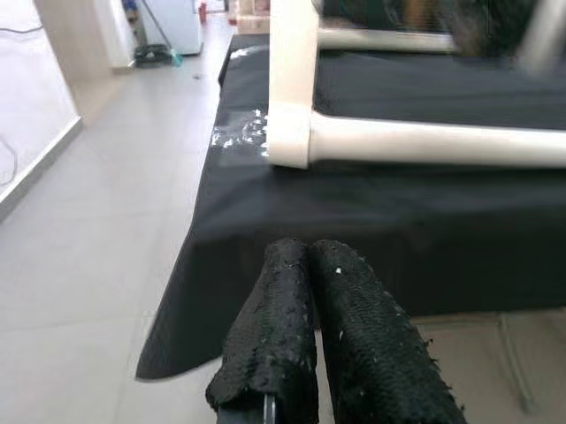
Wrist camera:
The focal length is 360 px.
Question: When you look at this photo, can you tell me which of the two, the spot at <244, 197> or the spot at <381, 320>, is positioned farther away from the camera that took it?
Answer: It's the spot at <244, 197>.

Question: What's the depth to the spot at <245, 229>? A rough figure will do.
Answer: I'd say 30 cm.

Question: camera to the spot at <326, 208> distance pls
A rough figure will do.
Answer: Roughly 30 cm.

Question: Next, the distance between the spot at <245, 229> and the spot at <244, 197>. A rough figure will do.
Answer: Around 4 cm, point to point.

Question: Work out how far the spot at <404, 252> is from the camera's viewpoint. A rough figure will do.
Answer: Roughly 29 cm from the viewpoint.

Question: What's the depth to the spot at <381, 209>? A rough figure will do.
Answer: About 30 cm.

